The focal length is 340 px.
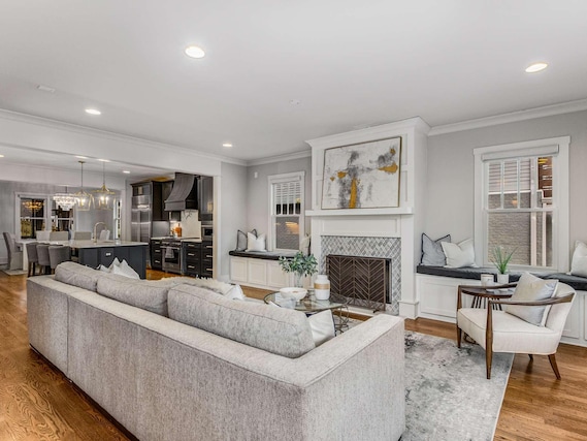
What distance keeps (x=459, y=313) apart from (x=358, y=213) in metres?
1.88

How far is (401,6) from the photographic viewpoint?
7.05 ft

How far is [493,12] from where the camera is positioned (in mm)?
2243

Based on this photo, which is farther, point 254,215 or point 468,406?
point 254,215

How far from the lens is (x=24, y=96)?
347 centimetres

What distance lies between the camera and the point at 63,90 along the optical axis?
10.9 feet

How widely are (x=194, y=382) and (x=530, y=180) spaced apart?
4.56 metres

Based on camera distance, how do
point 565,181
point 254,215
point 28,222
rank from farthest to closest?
1. point 28,222
2. point 254,215
3. point 565,181

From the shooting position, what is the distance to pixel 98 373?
2114mm

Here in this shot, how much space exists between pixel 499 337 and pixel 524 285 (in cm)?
60

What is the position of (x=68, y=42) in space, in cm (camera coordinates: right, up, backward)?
(-169, 134, -246)

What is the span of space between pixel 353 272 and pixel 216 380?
12.4 feet

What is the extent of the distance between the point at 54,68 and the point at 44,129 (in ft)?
5.94

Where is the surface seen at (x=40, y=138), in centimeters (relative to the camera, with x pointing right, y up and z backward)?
(-328, 105, -423)

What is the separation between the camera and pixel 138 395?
179cm

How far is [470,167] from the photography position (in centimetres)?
456

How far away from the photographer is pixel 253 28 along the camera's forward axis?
92.4 inches

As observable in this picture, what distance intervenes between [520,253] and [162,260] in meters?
7.42

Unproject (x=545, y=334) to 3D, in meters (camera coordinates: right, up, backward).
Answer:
(2.01, -0.91, -2.77)

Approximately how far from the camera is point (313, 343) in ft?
4.84

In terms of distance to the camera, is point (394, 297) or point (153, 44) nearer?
point (153, 44)

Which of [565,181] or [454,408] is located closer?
[454,408]

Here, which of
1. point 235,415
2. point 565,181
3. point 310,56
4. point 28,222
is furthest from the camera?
point 28,222
